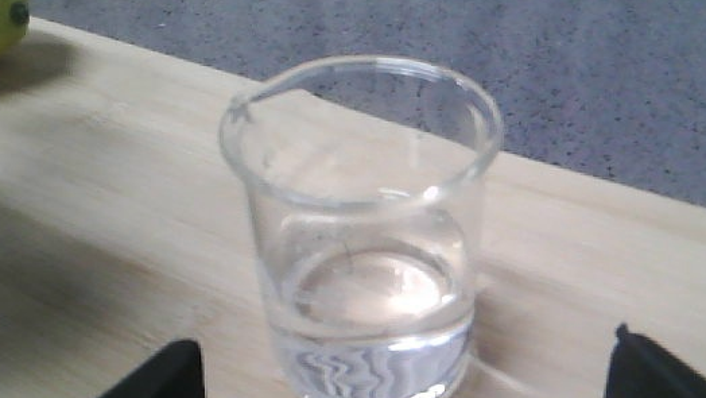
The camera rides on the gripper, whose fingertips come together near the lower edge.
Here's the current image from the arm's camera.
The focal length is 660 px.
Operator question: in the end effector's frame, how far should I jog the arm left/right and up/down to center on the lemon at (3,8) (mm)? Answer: 143mm left; 53mm up
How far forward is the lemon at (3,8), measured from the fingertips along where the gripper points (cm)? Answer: ~14.6cm
